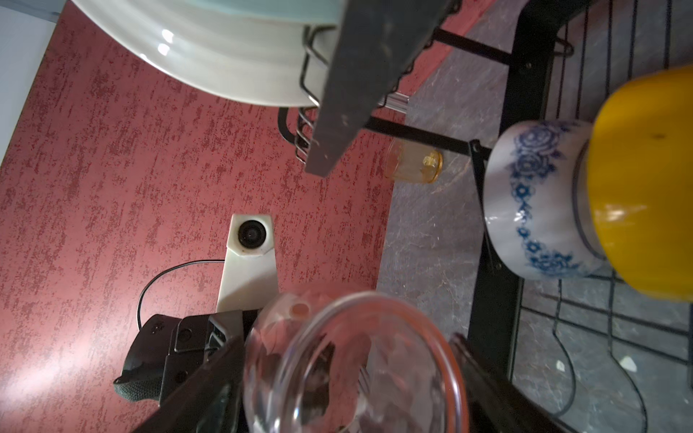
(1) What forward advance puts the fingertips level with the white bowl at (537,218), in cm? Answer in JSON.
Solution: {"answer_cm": 7}
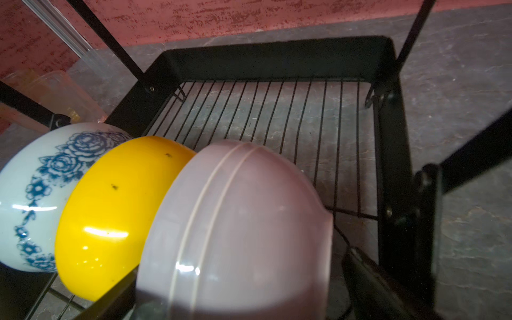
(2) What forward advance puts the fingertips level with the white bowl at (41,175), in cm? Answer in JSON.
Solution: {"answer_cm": 3}
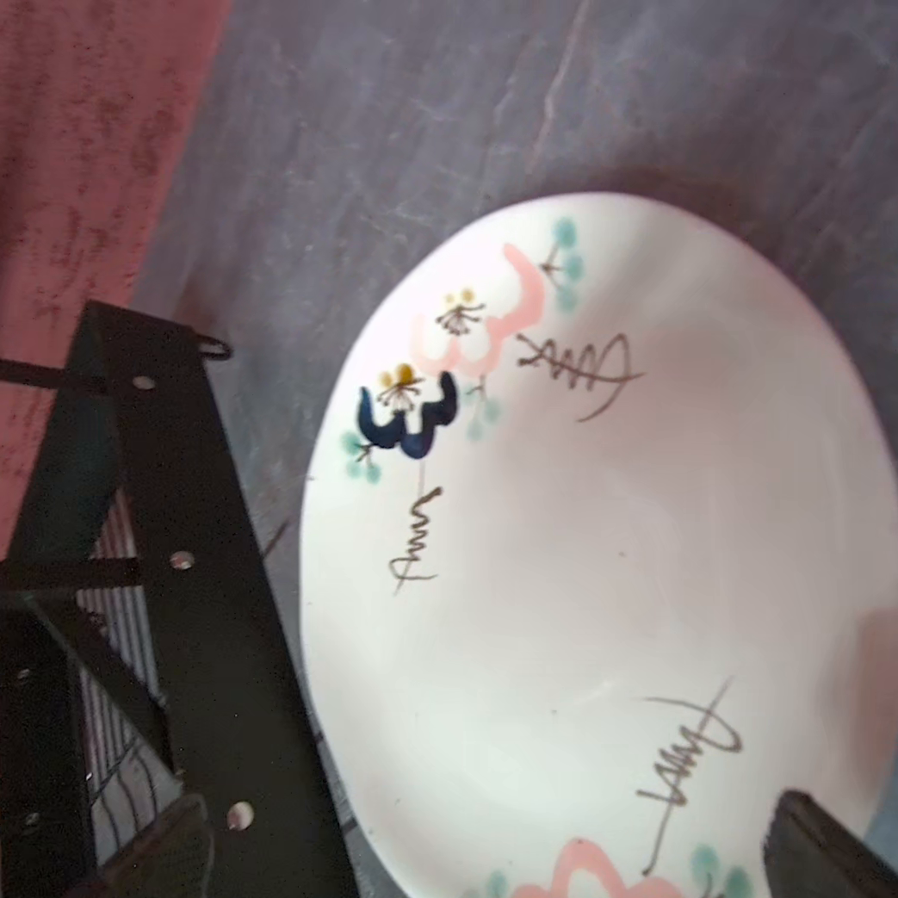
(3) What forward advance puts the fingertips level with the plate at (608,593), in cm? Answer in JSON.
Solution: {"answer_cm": 7}
